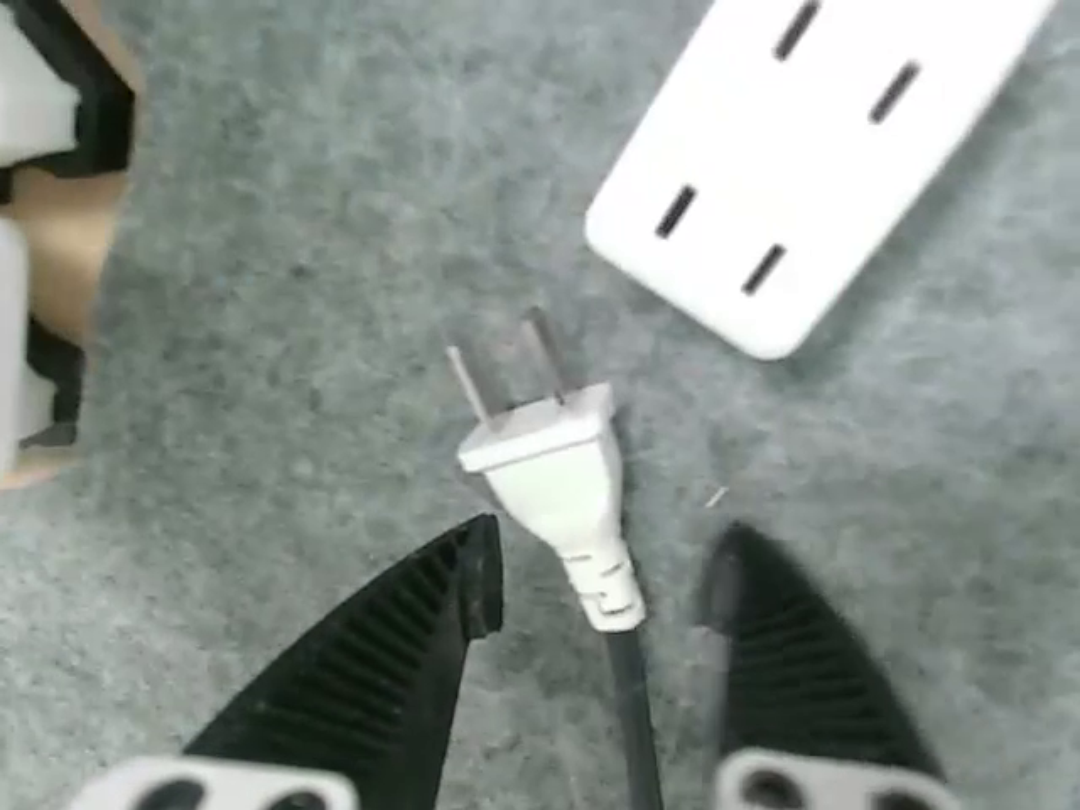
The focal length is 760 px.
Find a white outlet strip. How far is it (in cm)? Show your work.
Pixel: (827, 151)
Edges: (691, 38), (922, 192)
Apparent size = sqrt((922 - 691)**2 + (192 - 38)**2) = 278 px
Actual size ~ 3.2 cm
Distance = focal length * actual size / apparent size = 760 * 3.2 / 278 = 8.7 cm
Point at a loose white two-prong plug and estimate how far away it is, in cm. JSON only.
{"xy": [550, 453], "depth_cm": 11.7}
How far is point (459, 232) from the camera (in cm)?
11.9
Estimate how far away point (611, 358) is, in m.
0.121
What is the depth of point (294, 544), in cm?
14.9
